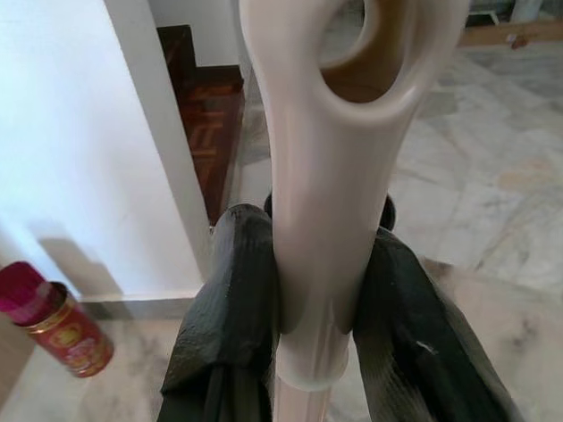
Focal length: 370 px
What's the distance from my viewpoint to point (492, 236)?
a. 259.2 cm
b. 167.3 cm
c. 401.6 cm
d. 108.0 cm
d
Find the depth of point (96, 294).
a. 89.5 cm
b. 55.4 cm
a
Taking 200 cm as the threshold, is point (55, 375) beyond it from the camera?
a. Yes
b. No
b
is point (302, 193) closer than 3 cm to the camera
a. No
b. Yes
a
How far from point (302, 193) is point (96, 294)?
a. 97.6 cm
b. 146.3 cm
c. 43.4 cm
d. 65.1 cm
a
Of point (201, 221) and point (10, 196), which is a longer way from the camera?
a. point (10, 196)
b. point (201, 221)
b
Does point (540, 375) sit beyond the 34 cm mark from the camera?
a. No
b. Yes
b
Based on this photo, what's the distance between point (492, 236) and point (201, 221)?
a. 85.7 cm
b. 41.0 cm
a
